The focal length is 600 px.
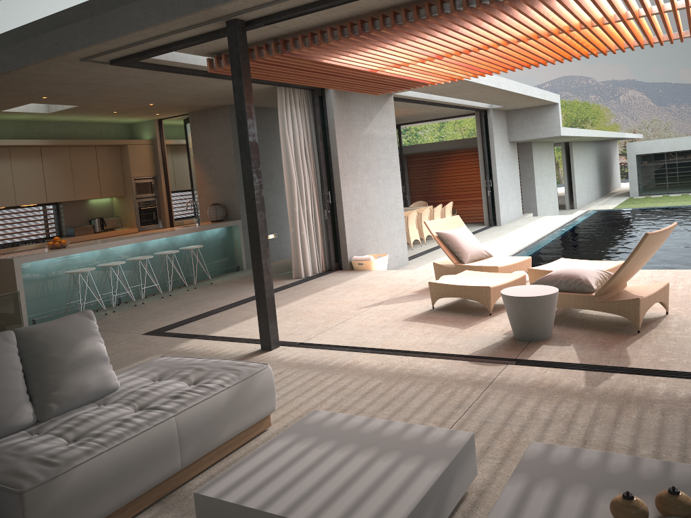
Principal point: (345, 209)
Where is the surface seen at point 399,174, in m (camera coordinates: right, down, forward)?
(1.02, -0.66, 11.33)

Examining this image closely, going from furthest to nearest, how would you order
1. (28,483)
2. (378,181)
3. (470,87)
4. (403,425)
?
(470,87) → (378,181) → (403,425) → (28,483)

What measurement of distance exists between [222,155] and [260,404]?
773 centimetres

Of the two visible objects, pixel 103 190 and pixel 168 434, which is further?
pixel 103 190

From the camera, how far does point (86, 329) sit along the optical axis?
3375mm

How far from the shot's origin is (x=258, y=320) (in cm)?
539

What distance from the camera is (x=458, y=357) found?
15.2 feet

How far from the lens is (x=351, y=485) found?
2.41m

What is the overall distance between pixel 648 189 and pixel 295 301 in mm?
27752

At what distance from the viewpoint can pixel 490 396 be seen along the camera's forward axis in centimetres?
382

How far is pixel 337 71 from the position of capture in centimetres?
721

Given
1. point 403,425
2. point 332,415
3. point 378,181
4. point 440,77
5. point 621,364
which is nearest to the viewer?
point 403,425

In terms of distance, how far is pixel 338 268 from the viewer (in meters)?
9.69

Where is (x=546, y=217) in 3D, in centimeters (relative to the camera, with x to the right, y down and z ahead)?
(597, 25, 1774)

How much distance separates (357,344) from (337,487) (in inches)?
116

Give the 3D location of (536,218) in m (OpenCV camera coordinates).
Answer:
(5.65, 0.29, 17.61)

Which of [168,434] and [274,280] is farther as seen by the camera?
[274,280]

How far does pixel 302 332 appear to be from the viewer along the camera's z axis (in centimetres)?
597

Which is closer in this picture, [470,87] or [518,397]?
[518,397]

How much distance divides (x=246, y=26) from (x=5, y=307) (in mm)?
3033

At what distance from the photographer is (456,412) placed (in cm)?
362

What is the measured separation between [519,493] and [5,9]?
763 cm

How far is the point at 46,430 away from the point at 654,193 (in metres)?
32.1
